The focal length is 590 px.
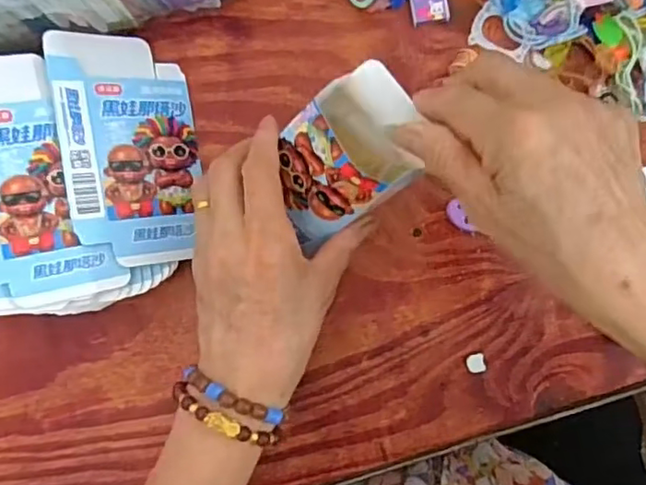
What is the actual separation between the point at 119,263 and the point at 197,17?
0.18 metres

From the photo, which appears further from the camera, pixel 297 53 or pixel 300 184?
pixel 297 53

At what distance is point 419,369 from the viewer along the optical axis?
1.300 ft

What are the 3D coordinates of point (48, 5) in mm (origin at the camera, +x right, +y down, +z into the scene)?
(-154, -133, 340)

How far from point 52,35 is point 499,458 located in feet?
1.34

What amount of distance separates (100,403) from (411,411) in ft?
0.67

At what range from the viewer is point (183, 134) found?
0.40 meters

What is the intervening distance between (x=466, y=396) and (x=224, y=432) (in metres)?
0.18

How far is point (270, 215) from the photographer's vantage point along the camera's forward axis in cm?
30.4

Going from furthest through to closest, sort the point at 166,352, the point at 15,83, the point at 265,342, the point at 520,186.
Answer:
the point at 166,352 → the point at 15,83 → the point at 265,342 → the point at 520,186

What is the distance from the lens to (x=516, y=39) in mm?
402

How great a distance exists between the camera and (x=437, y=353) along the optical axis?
1.302ft

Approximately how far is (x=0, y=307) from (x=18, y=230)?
0.149ft

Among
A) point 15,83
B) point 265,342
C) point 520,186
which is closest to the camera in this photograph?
point 520,186

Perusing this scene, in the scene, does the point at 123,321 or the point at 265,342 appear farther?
the point at 123,321

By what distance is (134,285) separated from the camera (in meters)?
0.37

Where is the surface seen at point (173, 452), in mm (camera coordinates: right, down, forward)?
(-78, 110, 315)

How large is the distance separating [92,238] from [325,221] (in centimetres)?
14.2

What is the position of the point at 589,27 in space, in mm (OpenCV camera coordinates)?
(187, -151, 401)

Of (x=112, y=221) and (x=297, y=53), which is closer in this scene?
(x=112, y=221)

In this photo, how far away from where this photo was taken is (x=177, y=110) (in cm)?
39.9

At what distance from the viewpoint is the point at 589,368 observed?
0.40 meters

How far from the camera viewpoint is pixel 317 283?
32.4cm
